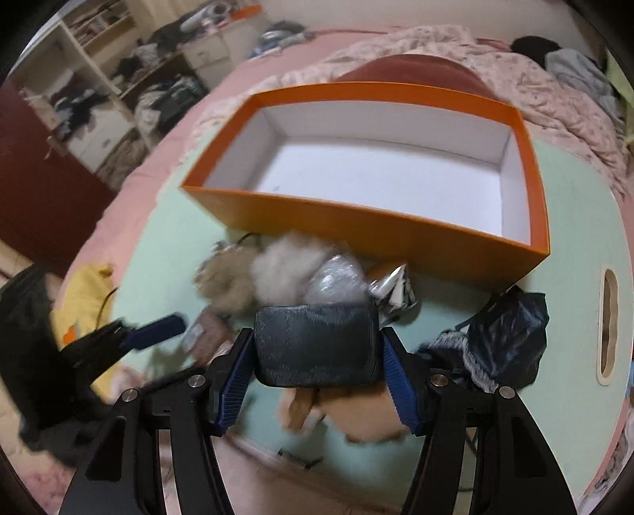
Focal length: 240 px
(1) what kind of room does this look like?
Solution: it looks like a bedroom, with a bed and messy open shelves off to the side.
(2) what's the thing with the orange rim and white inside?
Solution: it's an open, empty box with orange sides and a white interior.
(3) Does the black bag @ <507, 341> fall at a range of less than 1 inch from the camera? Reply YES or NO.
Solution: NO.
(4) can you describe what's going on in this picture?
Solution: a black gripper is holding a dark, rectangular object over a pale green board, with an open orange and white box behind it. fluffy items, shiny wrappers and a crumpled black plastic item are scattered around on the board. further back there's pink bedding and some cluttered shelves.
(5) Would you say point <482, 258> or point <212, 403> is farther from the camera?
Solution: Point <482, 258>.
(6) please estimate depth for point <274, 128>
Solution: Approximately 9.0 inches.
(7) By what amount is point <413, 123> deeper than the black pouch @ <317, 345>?
Solution: Approximately 2.6 inches.
